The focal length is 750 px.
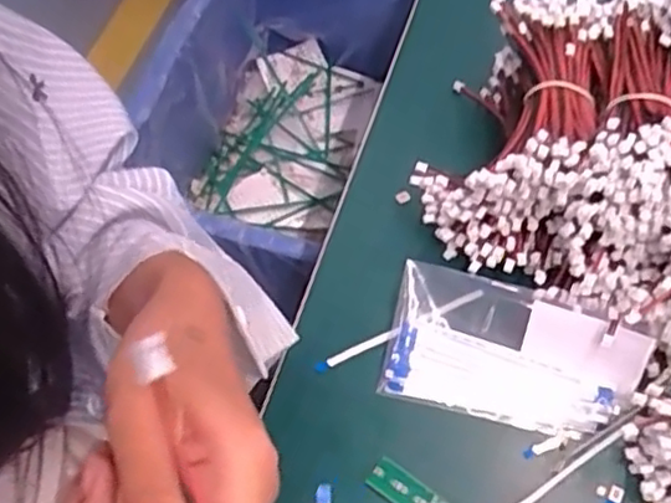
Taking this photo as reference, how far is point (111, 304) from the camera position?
1.094 feet

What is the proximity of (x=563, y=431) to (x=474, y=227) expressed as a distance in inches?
4.92

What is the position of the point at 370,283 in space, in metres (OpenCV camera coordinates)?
(0.022, 0.020, 0.472)

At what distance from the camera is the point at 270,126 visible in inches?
36.17

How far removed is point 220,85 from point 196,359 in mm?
658

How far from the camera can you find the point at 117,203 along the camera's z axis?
1.198ft

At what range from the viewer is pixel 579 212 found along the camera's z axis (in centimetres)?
39.5

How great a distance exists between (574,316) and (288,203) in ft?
1.588

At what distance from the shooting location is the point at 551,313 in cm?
41.8

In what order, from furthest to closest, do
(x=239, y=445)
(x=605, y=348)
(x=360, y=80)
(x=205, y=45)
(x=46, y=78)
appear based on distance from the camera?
(x=360, y=80) → (x=205, y=45) → (x=605, y=348) → (x=46, y=78) → (x=239, y=445)

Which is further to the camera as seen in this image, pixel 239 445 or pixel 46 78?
pixel 46 78

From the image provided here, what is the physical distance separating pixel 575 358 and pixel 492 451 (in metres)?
0.070

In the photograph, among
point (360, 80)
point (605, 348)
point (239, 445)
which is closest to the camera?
point (239, 445)

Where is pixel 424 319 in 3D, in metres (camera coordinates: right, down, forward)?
(0.052, 0.040, 0.439)

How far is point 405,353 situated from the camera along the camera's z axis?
43.4 cm

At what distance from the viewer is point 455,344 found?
0.434 m

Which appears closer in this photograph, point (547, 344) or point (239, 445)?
point (239, 445)

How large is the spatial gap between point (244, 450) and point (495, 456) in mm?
218

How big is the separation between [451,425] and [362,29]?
2.008ft

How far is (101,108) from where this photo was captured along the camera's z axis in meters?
0.377

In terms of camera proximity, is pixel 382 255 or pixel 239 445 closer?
pixel 239 445

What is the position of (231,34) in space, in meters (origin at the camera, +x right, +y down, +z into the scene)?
(-0.118, -0.248, 0.860)

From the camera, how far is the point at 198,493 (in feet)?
0.723
